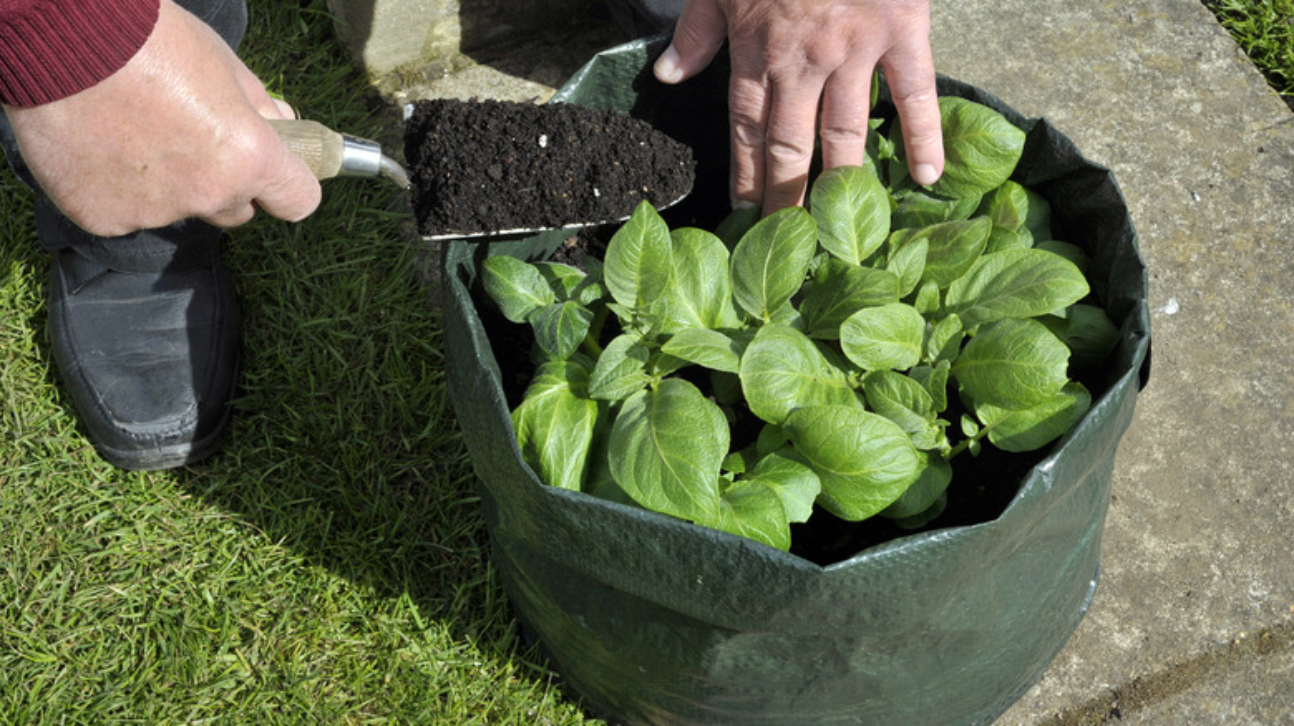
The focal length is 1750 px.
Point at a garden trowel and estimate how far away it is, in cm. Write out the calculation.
Pixel: (375, 163)
Edges: (279, 136), (677, 203)
Apparent span = √((677 − 279)² + (203 − 136)²) = 404 px
Physical span ≈ 21.6 cm
Depth = focal length × physical span / apparent span = 1750 × 21.6 / 404 = 93.6 cm
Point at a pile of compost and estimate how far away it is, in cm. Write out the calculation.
Pixel: (535, 166)
Edges: (408, 163), (694, 166)
Apparent span = √((694 − 408)² + (166 − 163)²) = 286 px
Physical span ≈ 15.6 cm
Depth = focal length × physical span / apparent span = 1750 × 15.6 / 286 = 95.5 cm
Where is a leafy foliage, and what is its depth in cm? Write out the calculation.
Pixel: (813, 347)
Edges: (515, 411), (1087, 287)
Apparent span = √((1087 − 515)² + (411 − 287)²) = 585 px
Physical span ≈ 29.0 cm
Depth = focal length × physical span / apparent span = 1750 × 29.0 / 585 = 86.8 cm
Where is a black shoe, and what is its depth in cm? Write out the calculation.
Pixel: (143, 338)
Edges: (50, 206), (183, 464)
Apparent span = √((183 − 50)² + (464 − 206)²) = 290 px
Physical span ≈ 19.3 cm
Depth = focal length × physical span / apparent span = 1750 × 19.3 / 290 = 116.5 cm
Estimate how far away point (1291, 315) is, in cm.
115.0
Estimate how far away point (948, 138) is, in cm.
93.3
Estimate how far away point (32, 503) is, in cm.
112.3
